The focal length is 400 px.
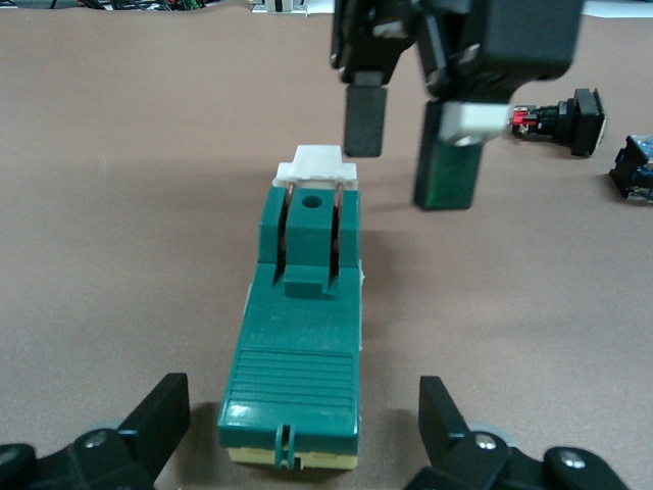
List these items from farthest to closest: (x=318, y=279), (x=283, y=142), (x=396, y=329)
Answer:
(x=283, y=142) → (x=396, y=329) → (x=318, y=279)

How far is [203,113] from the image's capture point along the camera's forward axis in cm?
34.2

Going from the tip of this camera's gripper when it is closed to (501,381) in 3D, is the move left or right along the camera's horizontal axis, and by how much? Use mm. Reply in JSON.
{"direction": "right", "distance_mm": 81}

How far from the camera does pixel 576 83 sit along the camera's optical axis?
0.410 meters

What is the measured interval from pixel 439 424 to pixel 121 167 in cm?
26.2

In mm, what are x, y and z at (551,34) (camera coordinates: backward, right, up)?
(-111, 63, 61)

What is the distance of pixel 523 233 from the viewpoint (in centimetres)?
23.2

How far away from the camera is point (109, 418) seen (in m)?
0.148

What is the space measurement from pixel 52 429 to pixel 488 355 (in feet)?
0.570

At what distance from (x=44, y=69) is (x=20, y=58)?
0.172 ft

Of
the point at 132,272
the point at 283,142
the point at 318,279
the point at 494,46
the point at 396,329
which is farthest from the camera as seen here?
the point at 283,142

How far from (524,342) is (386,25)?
149 mm

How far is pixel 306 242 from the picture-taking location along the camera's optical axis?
0.530 ft

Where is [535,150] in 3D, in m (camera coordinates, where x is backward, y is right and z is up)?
(-0.304, 0.159, 0.077)

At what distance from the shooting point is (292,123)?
33.1 cm

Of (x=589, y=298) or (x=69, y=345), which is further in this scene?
(x=589, y=298)

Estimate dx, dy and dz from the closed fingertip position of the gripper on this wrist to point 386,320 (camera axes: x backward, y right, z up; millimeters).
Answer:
(-20, 37, 29)

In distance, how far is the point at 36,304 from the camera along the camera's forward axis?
0.186 meters

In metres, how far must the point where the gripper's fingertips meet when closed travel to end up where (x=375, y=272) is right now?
0.074

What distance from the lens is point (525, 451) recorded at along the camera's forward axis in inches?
5.54

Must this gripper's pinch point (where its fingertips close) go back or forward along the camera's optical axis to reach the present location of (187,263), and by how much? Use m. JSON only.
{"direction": "forward", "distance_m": 0.044}

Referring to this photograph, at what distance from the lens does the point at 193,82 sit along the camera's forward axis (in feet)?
1.293

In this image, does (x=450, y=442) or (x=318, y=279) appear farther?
(x=318, y=279)

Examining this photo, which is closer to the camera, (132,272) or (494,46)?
(494,46)

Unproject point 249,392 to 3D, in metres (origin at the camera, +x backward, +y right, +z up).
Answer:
(-0.126, -0.026, -0.046)

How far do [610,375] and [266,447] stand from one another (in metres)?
0.144

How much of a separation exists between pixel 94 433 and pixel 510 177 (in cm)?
27.5
